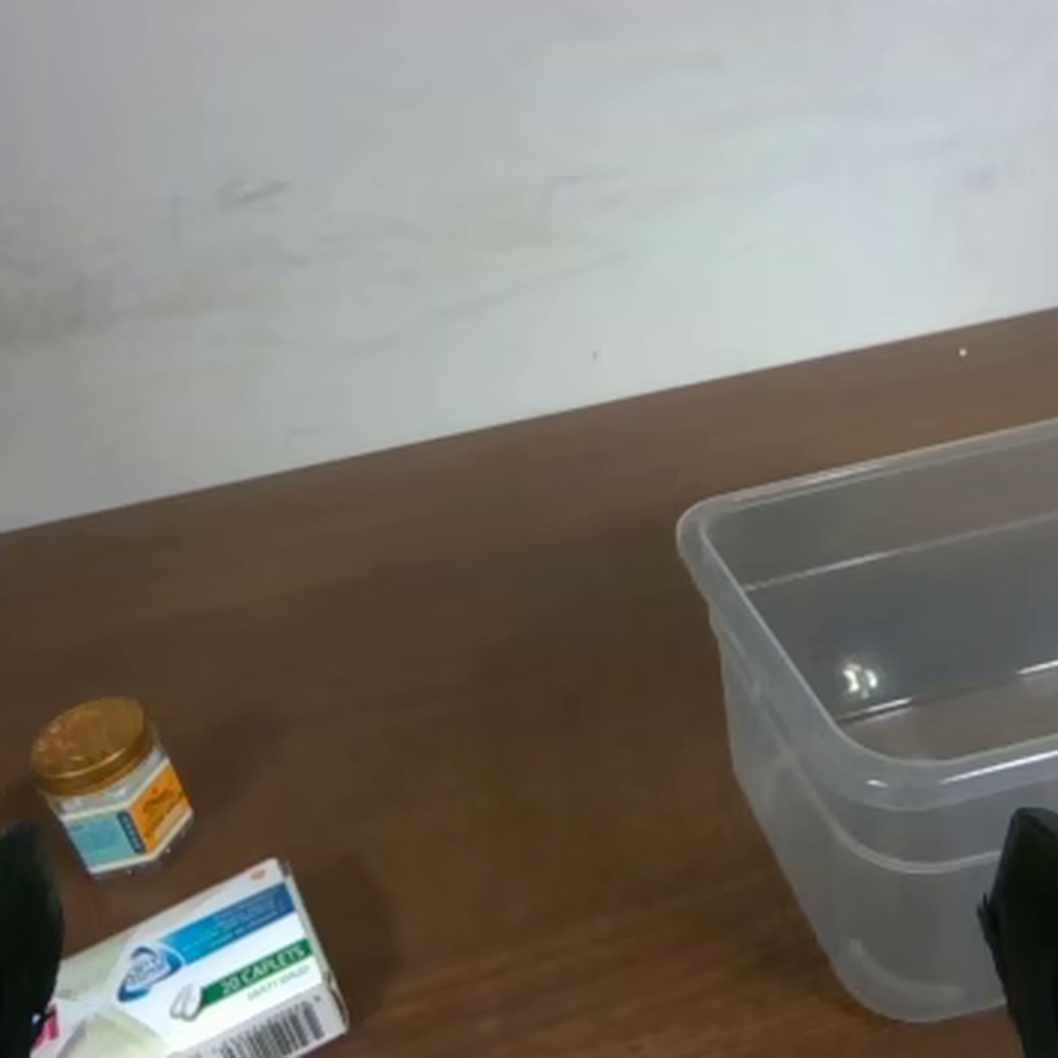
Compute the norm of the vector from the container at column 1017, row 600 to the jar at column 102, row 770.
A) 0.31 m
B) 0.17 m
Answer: A) 0.31 m
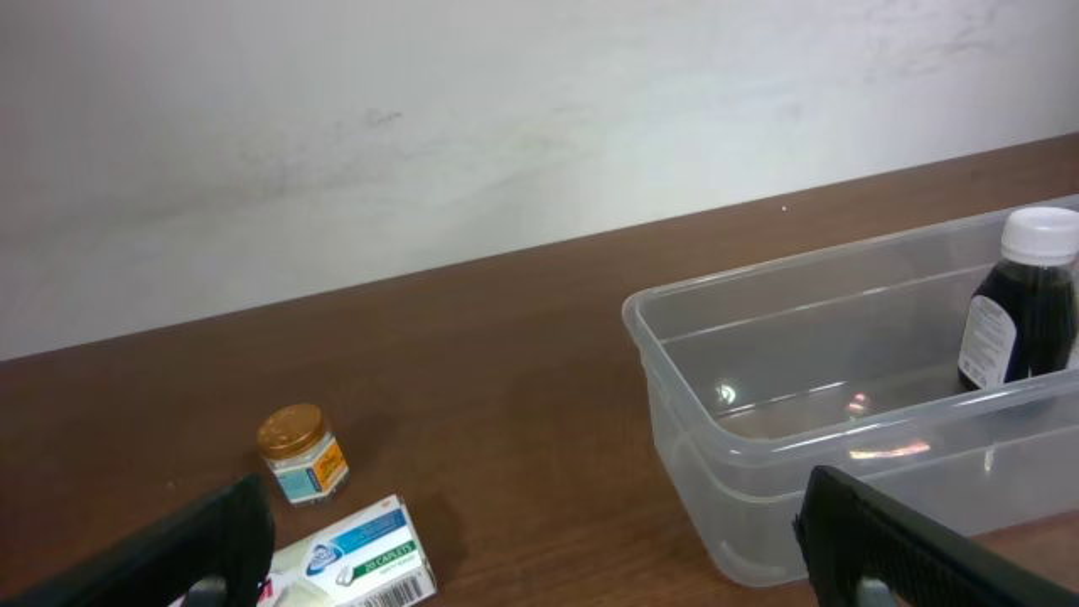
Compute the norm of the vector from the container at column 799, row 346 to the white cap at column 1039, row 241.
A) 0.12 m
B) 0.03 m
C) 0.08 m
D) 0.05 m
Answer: A) 0.12 m
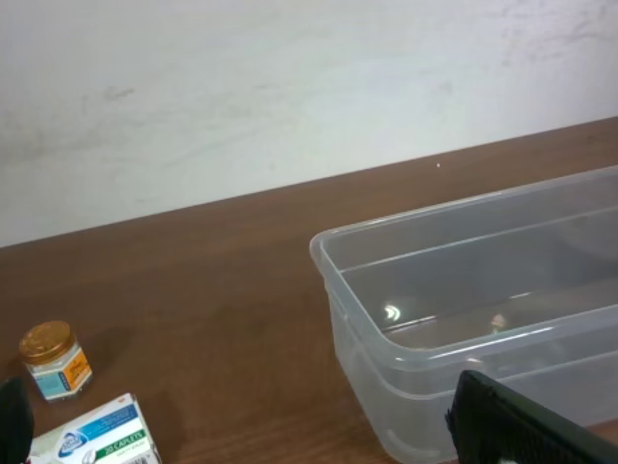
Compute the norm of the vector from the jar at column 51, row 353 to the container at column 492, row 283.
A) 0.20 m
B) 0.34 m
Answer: B) 0.34 m
